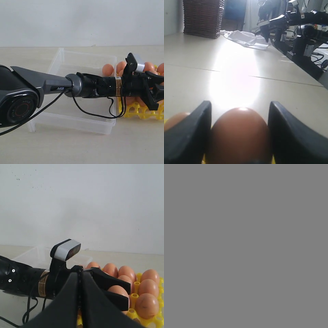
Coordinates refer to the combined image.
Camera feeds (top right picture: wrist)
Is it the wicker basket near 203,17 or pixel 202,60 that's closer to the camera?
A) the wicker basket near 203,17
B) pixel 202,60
B) pixel 202,60
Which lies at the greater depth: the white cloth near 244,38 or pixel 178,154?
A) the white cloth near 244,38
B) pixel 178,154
A) the white cloth near 244,38
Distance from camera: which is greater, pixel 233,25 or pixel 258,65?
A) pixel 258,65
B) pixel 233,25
B) pixel 233,25
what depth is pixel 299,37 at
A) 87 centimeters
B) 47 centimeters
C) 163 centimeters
A) 87 centimeters
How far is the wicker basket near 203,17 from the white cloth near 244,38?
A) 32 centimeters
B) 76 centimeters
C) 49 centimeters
A) 32 centimeters
